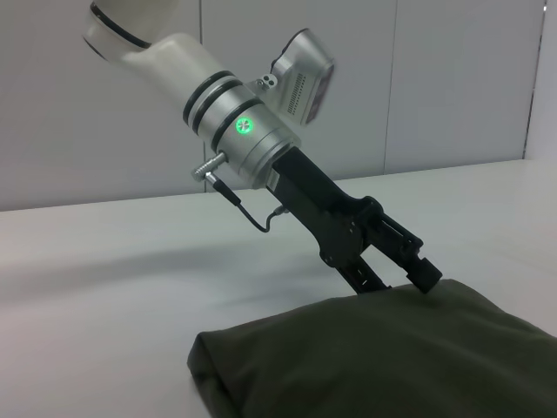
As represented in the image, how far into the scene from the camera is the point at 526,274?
568 mm

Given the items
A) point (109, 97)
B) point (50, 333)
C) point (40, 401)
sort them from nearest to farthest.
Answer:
point (40, 401) < point (50, 333) < point (109, 97)

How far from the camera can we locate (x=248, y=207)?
821mm

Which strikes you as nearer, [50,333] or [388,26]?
[50,333]

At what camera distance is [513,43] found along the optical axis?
3.833 feet

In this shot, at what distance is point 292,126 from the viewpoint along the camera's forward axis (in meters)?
0.968

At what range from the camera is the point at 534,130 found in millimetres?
1250

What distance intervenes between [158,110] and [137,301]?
0.438 metres

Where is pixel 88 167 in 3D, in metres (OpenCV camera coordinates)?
(-0.301, -0.066, 0.819)

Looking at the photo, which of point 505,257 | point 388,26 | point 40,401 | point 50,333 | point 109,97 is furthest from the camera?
point 388,26

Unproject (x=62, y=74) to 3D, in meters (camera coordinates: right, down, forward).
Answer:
(-0.319, -0.196, 0.767)

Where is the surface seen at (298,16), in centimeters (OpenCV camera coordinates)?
(2.6, -33.6, 91.7)

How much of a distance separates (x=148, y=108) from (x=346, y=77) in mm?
380

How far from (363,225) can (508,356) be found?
14.4 centimetres

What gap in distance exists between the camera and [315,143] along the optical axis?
100.6cm

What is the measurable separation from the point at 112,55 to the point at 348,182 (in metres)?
0.593

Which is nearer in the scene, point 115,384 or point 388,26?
point 115,384

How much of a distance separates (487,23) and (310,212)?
0.864 m

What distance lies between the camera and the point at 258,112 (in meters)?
0.488

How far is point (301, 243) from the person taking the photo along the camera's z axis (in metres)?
0.662

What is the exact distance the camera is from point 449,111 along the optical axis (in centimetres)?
114.4

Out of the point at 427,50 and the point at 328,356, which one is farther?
the point at 427,50

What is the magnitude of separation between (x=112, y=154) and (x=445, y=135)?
70.7 centimetres
